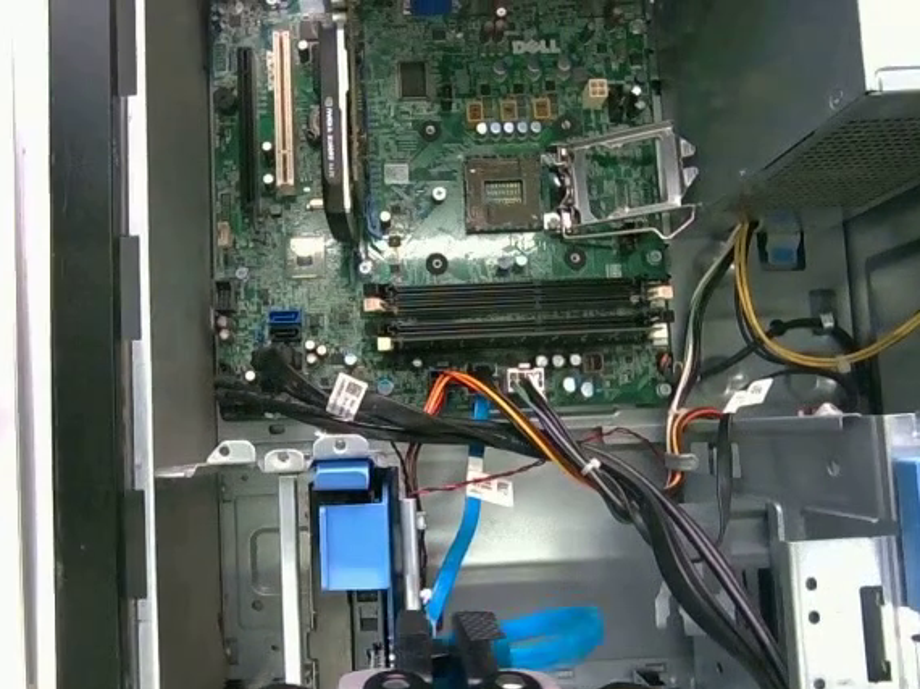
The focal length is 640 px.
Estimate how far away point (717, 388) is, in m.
0.352
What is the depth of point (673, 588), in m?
0.239
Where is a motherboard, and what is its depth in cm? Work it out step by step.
Pixel: (444, 194)
Opposite edges: (215, 204), (678, 204)
Apparent span = 678 − 215 = 463 px
Real span ≈ 24.3 cm
Depth = focal length × real span ÷ apparent span = 640 × 24.3 ÷ 463 = 33.6 cm
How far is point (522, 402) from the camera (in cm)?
30.7
